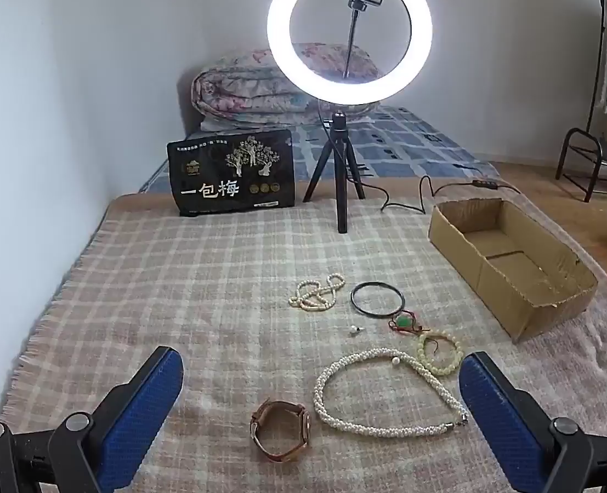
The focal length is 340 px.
Query: I need to know: is the spot at pixel (223,328) over 80 cm from the camera? Answer yes or no.
Result: No.
Query: What distance is the spot at pixel (202,446) from the camera at? Tell me briefly.
Result: Close to 27.0 cm.
Query: Judging from the image, how far is the spot at pixel (367,254) from the spot at pixel (566,87)? Tell me briefly.
Result: ~223.0 cm
Query: What is the depth value of the spot at pixel (367,254)? Tell me briefly.
Result: About 51.4 cm from the camera.
